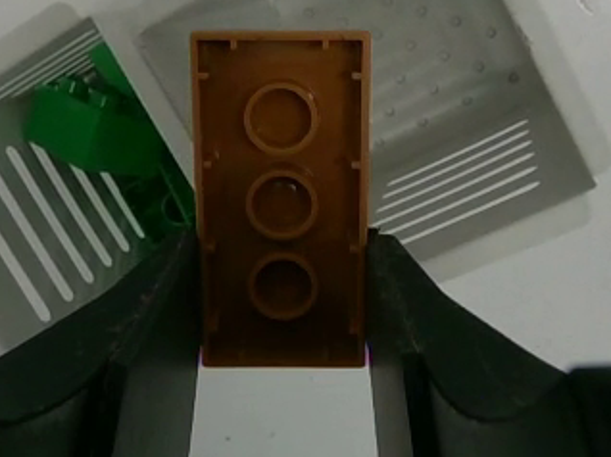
The actual length of the orange-brown lego is close to 0.06 meters.
The orange-brown lego measures 0.03 meters across.
In this image, the depth of the orange-brown lego is roughly 0.13 meters.
